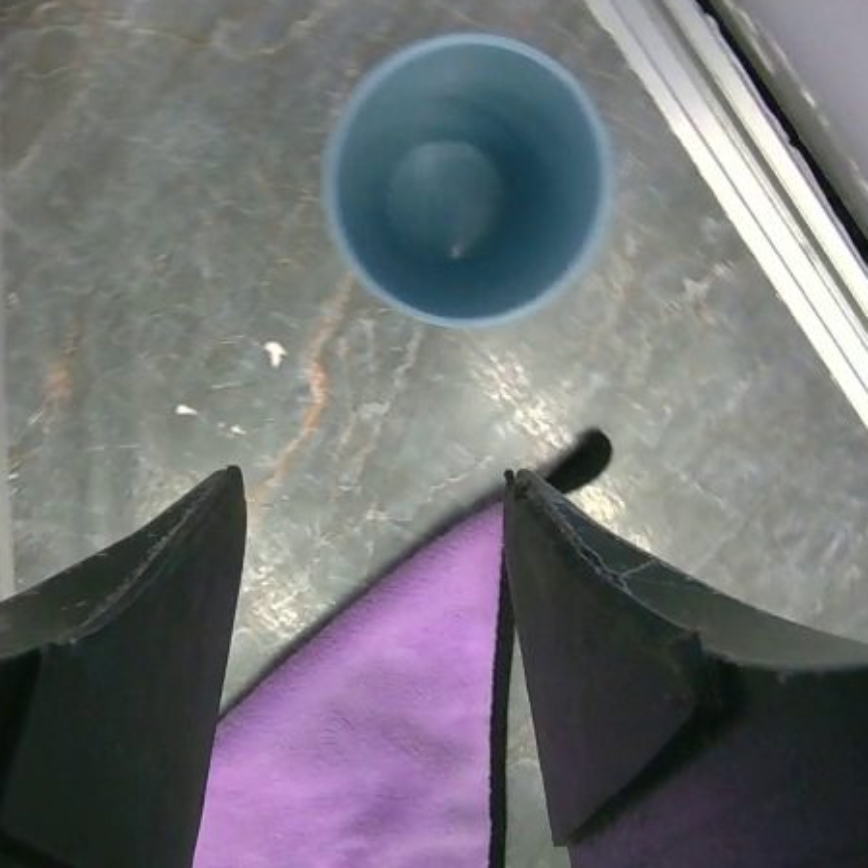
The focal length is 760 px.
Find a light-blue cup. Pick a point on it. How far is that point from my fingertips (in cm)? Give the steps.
Where the fingertips would meet: at (372, 496), depth ≈ 14.9 cm
Light-blue cup: at (465, 166), depth ≈ 30.2 cm
Forward = object depth - fingertip depth = 30.2 - 14.9 = 15.3 cm
Right of the fingertips ≈ 3.6 cm
Down from the fingertips ≈ -11.5 cm
Total distance = sqrt(forward^2 + right^2 + down^2) = sqrt(15.3^2 + 3.6^2 + (-11.5)^2) = 19.5 cm
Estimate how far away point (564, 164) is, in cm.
23.3
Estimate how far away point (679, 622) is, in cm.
7.8
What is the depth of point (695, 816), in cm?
6.7
